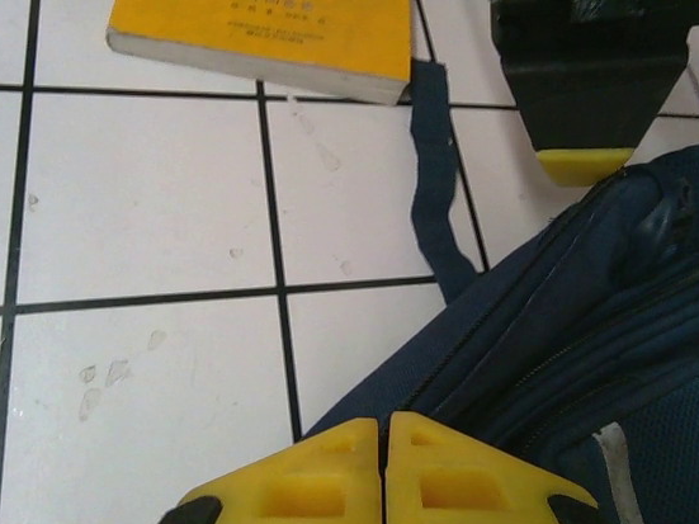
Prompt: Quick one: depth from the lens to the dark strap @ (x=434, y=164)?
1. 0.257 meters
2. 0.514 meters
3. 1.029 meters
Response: 1.

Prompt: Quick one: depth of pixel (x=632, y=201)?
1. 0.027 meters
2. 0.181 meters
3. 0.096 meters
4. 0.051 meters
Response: 2.

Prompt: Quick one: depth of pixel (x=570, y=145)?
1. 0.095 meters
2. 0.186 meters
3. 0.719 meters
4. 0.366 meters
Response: 2.

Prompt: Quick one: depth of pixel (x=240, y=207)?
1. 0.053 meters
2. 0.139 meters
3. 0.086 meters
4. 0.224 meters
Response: 4.

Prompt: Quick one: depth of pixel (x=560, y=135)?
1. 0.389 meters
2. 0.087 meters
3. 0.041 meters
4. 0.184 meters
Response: 4.

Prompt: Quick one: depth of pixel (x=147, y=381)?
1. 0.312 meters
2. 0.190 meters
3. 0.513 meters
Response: 2.

